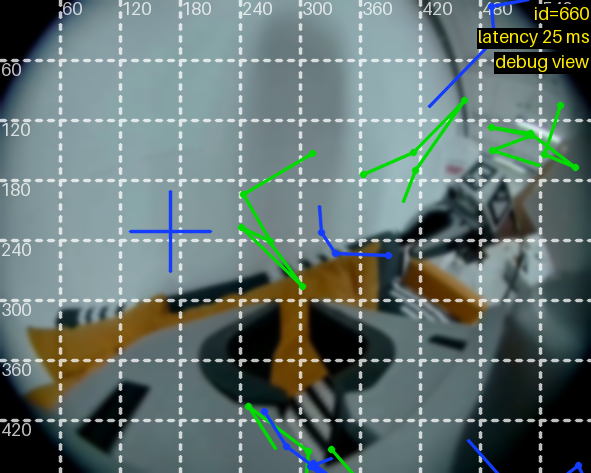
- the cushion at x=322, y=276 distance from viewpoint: 296 mm
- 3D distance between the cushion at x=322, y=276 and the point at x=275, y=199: 203 mm
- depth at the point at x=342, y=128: 302 mm
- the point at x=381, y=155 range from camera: 417 mm
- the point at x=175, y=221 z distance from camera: 227 mm
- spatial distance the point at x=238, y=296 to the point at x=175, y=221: 193 mm
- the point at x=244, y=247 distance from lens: 330 mm
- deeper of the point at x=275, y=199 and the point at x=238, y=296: the point at x=275, y=199
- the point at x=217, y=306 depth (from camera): 214 mm
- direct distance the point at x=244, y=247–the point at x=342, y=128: 396 mm
